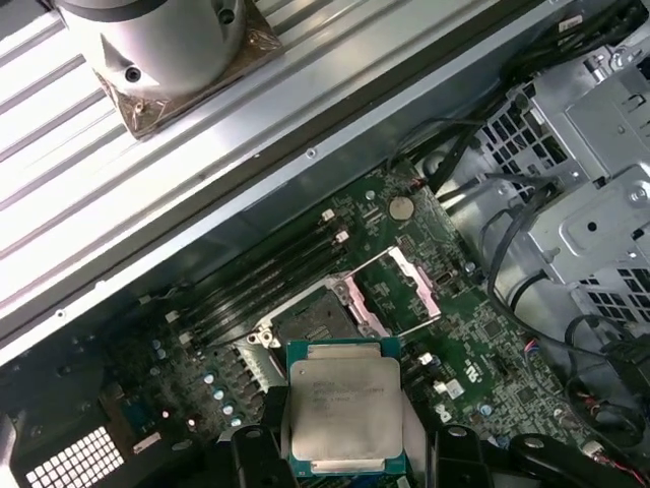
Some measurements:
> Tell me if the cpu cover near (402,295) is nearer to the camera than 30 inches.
Yes
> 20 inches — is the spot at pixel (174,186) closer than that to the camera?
Yes
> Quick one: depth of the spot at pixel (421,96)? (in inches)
7.5 inches
